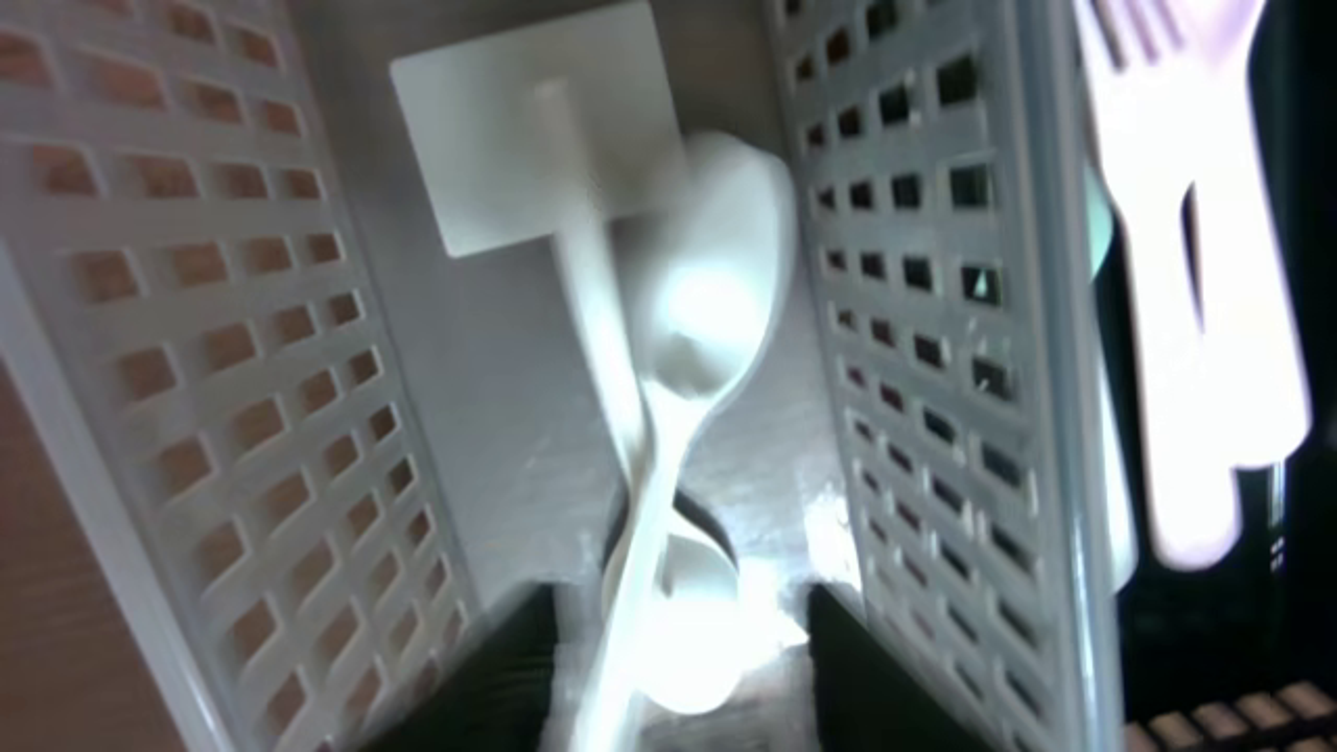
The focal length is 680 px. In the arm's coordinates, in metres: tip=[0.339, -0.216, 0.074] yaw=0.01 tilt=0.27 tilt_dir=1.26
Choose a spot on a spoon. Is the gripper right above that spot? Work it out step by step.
Spoon: pixel (707, 280)
Spot straight below the gripper: (642, 446)
Offset right in the picture: about 0.014 m
Offset up in the picture: about 0.042 m
Picture right, in the arm's axes = (cos(yaw), sin(yaw)) = (cos(0.01), sin(0.01)) = (1.000, 0.010)
Picture up, in the arm's axes = (-sin(yaw), cos(yaw)) = (-0.010, 1.000)
Move = offset right * picture right + offset up * picture up = 0.014 * (1.000, 0.010) + 0.042 * (-0.010, 1.000) = (0.014, 0.042) m
Target = tip + move = (0.339, -0.216) + (0.014, 0.042) = (0.353, -0.174) m
Distance to move = sqrt(0.014^2 + 0.042^2) = 0.044 m
Lined up (within 0.02 m)? 0.044 >= 0.02, so no
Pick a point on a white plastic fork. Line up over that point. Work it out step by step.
White plastic fork: pixel (1256, 362)
Spot straight below the gripper: (642, 446)
Offset right in the picture: about 0.152 m
Offset up in the picture: about 0.023 m
Picture right, in the arm's axes = (cos(yaw), sin(yaw)) = (cos(0.01), sin(0.01)) = (1.000, 0.010)
Picture up, in the arm's axes = (-sin(yaw), cos(yaw)) = (-0.010, 1.000)
Move = offset right * picture right + offset up * picture up = 0.152 * (1.000, 0.010) + 0.023 * (-0.010, 1.000) = (0.152, 0.025) m
Target = tip + move = (0.339, -0.216) + (0.152, 0.025) = (0.491, -0.191) m
Distance to move = sqrt(0.152^2 + 0.025^2) = 0.154 m
Already lined up (within 0.02 m)? 0.154 >= 0.02, so no
